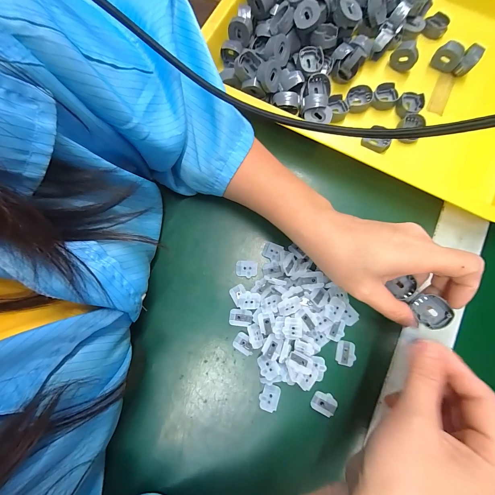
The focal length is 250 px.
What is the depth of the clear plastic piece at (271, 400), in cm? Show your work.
Edges: (270, 384), (270, 413)
True size ≈ 2.6 cm
Size in the image = 413 − 384 = 29 px
Distance from the camera = focal length × true size / size in the image = 250 × 2.6 / 29 = 22.4 cm
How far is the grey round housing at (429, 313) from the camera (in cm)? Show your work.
Edges: (412, 311), (453, 311)
True size ≈ 3.3 cm
Size in the image = 453 − 412 = 41 px
Distance from the camera = focal length × true size / size in the image = 250 × 3.3 / 41 = 20.1 cm
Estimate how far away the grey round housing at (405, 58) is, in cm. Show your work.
Edges: (403, 41), (403, 73)
True size ≈ 3.5 cm
Size in the image = 73 − 41 = 32 px
Distance from the camera = focal length × true size / size in the image = 250 × 3.5 / 32 = 27.3 cm
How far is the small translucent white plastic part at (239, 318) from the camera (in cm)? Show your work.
Edges: (229, 317), (252, 317)
True size ≈ 2.3 cm
Size in the image = 252 − 229 = 23 px
Distance from the camera = focal length × true size / size in the image = 250 × 2.3 / 23 = 25.0 cm
